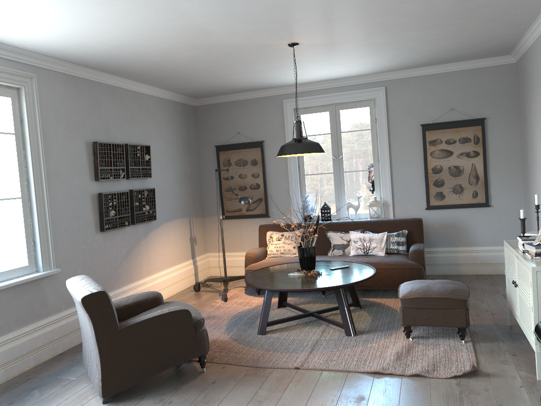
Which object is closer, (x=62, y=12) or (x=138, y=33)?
(x=62, y=12)

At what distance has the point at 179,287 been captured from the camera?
21.0ft

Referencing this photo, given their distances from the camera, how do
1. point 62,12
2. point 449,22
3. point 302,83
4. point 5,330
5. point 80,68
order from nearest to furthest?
1. point 62,12
2. point 5,330
3. point 449,22
4. point 80,68
5. point 302,83

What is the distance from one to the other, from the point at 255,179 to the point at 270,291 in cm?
282

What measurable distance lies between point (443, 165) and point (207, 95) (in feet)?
11.4

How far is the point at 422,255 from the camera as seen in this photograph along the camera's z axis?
206 inches

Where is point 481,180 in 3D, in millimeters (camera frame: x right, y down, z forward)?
(2699, -256, 6006)

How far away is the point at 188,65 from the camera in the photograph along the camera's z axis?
508 cm

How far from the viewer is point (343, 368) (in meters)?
3.49

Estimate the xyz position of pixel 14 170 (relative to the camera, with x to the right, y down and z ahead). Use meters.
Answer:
(-2.32, -0.27, 4.24)

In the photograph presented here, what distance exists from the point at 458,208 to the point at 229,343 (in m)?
3.63

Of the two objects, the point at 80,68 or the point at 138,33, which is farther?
the point at 80,68

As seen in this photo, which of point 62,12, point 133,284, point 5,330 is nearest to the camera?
point 62,12

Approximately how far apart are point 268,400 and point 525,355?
1.97 metres

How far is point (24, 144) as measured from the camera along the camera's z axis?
4.18m

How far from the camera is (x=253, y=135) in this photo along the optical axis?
22.9 feet

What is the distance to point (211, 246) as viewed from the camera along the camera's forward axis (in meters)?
7.33

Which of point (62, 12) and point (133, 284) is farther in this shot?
point (133, 284)

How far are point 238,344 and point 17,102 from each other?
2.90 metres

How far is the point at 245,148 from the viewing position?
22.9 ft

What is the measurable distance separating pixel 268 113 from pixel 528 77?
3344 mm

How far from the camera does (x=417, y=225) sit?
5742mm

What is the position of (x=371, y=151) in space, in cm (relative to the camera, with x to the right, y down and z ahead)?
(140, -66, 649)
